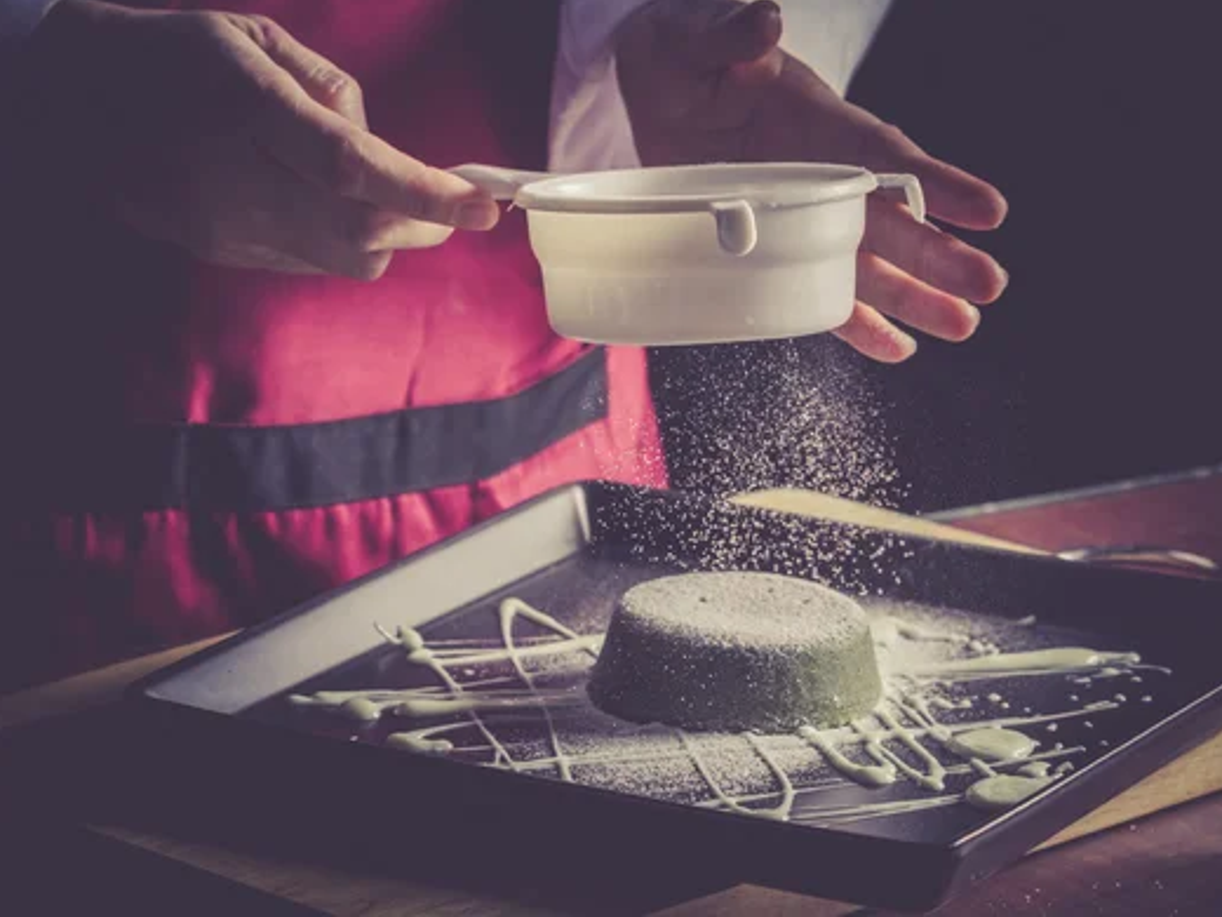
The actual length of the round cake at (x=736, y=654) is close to 10.3 cm.
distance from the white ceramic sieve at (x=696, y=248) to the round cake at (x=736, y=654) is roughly 18.0 cm
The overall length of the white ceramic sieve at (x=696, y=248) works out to 15.7 cm.
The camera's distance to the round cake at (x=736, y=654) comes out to 94.4 cm.
